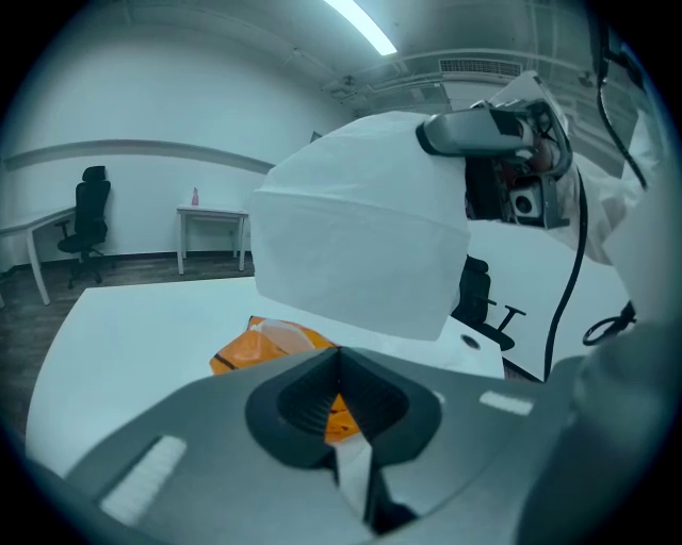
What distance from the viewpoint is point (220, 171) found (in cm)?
144.3

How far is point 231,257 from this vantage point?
1957 mm

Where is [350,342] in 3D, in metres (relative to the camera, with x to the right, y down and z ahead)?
(0.024, 0.112, 0.247)

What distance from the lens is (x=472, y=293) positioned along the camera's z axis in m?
1.22

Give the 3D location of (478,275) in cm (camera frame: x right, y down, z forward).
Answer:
(134.1, 1.9, 120.7)

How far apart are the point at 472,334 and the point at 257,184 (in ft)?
7.87

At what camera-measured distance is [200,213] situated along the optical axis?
1.21m

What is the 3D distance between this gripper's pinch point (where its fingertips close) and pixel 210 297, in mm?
287

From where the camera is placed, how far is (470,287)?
48.73 inches

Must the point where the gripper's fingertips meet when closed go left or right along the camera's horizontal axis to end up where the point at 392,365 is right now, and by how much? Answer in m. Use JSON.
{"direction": "right", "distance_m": 0.023}

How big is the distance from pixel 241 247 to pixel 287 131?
1.60 meters

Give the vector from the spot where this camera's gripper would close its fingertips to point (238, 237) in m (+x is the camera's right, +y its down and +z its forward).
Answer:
(-1.300, -0.525, 1.830)

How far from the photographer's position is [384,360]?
0.265 feet

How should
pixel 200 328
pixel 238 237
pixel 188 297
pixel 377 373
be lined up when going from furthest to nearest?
pixel 238 237
pixel 188 297
pixel 200 328
pixel 377 373

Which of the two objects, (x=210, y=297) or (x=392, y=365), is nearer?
(x=392, y=365)

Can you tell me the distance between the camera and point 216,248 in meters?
1.81

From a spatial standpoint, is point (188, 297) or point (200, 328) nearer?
point (200, 328)

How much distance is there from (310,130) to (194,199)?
174.5 centimetres

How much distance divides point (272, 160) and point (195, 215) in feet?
3.78

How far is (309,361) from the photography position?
82mm

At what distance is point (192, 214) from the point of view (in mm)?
1160

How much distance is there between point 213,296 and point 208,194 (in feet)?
6.48

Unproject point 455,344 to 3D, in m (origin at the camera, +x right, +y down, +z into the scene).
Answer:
(0.281, 0.167, 0.307)

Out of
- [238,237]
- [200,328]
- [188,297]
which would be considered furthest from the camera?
[238,237]

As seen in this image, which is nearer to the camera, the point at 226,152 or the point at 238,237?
the point at 226,152

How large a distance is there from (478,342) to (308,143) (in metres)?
2.66

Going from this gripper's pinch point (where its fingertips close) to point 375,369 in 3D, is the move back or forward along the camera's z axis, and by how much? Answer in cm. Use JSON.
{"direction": "back", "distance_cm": 3.4}
